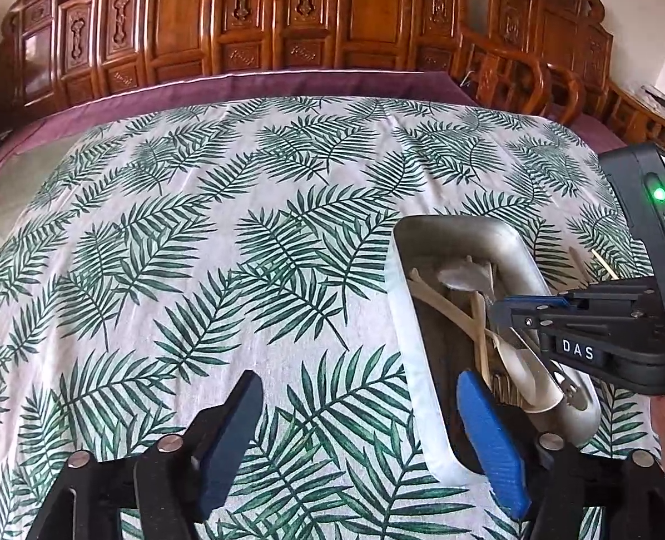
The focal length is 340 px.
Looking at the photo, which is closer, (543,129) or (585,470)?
(585,470)

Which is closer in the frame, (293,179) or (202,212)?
(202,212)

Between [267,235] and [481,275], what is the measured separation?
0.21m

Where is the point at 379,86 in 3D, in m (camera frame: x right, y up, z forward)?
(0.134, 0.568, 0.943)

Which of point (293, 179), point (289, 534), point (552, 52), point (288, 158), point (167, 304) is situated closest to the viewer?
point (289, 534)

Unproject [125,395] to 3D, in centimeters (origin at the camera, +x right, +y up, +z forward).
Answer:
(-16.3, -9.4, 21.9)

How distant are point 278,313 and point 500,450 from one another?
0.22 meters

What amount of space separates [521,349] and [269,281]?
0.22 meters

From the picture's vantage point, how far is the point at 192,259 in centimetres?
31.1

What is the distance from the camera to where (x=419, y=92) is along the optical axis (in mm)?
937

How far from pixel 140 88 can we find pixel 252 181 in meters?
1.08

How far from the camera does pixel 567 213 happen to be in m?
0.40

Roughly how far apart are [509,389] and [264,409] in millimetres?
176

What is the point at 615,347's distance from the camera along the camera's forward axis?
0.10 m

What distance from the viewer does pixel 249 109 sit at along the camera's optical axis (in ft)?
1.77

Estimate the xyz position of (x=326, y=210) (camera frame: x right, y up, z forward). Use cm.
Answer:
(-0.7, 6.4, 36.4)

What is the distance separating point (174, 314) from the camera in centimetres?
27.0

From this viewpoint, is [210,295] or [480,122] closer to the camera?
[210,295]

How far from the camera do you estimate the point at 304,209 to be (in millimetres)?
363

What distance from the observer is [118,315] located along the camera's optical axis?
0.27 m

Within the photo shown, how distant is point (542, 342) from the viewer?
145 millimetres

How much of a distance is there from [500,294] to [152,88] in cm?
125.9

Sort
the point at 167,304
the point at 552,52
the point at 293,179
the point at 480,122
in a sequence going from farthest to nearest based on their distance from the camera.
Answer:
1. the point at 552,52
2. the point at 480,122
3. the point at 293,179
4. the point at 167,304
